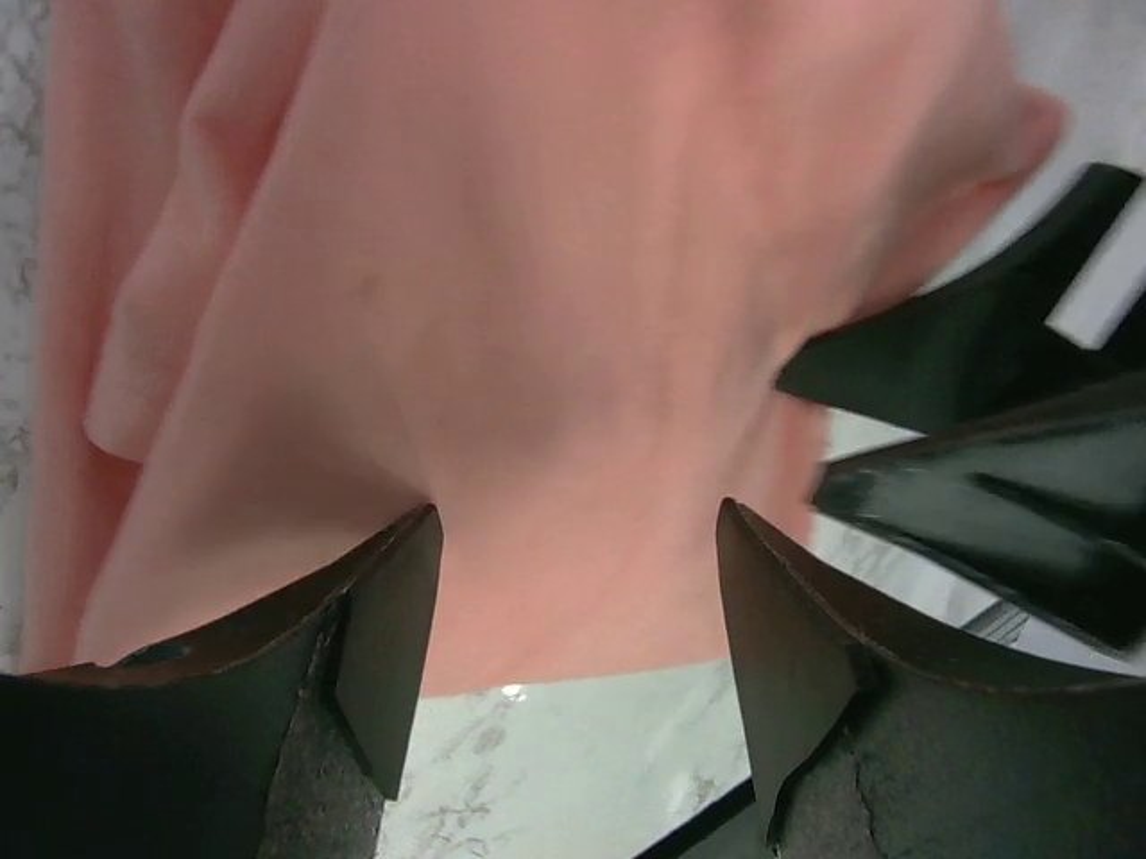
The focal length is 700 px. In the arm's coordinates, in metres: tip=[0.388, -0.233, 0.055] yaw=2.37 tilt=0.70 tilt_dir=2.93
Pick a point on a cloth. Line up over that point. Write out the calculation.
Cloth: pixel (487, 260)
Spot straight below the gripper: (494, 450)
Error right in the image: about 0.001 m
Error up in the image: about 0.047 m
Image right, in the arm's axes = (cos(yaw), sin(yaw)) = (cos(2.37), sin(2.37)) = (-0.717, 0.697)
Image up, in the arm's axes = (-sin(yaw), cos(yaw)) = (-0.697, -0.717)
Move = error right * image right + error up * image up = 0.001 * (-0.717, 0.697) + 0.047 * (-0.697, -0.717) = (-0.033, -0.033) m
Goal = tip + move = (0.388, -0.233) + (-0.033, -0.033) = (0.355, -0.266) m
Length of the move = sqrt((-0.033)^2 + (-0.033)^2) = 0.047 m
Lined up already (within 0.02 m)? 0.047 >= 0.02, so no
